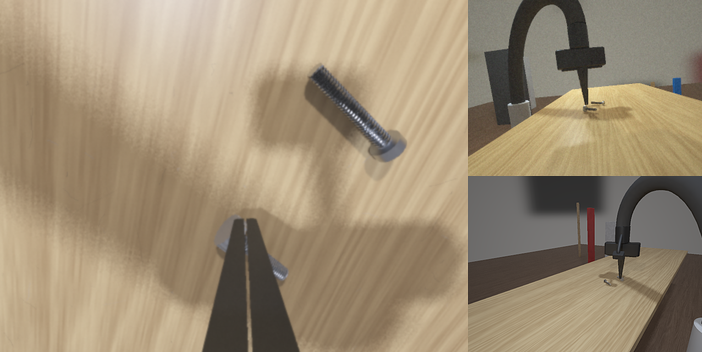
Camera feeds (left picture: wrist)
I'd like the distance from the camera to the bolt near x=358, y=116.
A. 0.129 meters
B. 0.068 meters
A. 0.129 meters

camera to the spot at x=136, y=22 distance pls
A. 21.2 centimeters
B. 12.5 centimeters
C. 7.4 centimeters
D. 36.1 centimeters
B. 12.5 centimeters

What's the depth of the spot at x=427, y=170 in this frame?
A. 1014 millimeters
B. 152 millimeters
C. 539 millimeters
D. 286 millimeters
B. 152 millimeters

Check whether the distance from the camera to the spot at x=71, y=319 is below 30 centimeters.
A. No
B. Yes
B. Yes

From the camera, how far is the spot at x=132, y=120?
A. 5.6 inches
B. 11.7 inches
A. 5.6 inches

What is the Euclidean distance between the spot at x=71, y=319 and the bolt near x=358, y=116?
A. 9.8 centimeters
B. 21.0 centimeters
B. 21.0 centimeters

